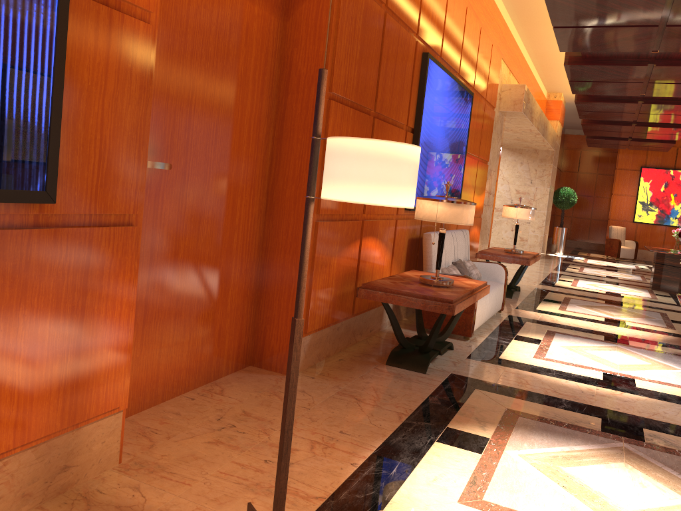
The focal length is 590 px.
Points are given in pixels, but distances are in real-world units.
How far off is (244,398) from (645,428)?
2.47 meters

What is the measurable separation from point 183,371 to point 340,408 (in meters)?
0.93

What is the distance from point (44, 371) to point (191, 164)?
1454mm

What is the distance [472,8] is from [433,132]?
205cm

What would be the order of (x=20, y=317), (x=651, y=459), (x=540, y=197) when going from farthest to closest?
(x=540, y=197)
(x=651, y=459)
(x=20, y=317)

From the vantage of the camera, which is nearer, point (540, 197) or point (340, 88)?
point (340, 88)

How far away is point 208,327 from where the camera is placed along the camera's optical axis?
356cm

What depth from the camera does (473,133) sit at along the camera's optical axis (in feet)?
25.3

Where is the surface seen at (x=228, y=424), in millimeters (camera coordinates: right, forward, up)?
(-583, 3064, -999)

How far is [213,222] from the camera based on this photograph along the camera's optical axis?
11.4ft

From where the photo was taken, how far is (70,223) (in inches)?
83.5

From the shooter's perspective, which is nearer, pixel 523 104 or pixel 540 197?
pixel 523 104

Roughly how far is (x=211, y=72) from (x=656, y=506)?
309 centimetres

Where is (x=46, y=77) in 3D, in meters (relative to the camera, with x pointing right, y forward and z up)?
(-0.93, 1.87, 0.49)

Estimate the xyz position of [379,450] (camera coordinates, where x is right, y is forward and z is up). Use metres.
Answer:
(0.19, 2.94, -1.09)

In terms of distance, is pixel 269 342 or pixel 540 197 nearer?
pixel 269 342

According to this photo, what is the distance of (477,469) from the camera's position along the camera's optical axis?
112 inches

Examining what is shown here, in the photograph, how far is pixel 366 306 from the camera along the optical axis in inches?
193

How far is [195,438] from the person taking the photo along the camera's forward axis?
2855 mm

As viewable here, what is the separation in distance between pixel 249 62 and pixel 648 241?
17750mm

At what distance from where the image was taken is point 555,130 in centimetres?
1477

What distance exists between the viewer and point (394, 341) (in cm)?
512

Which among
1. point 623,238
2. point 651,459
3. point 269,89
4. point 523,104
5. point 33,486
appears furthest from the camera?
point 623,238
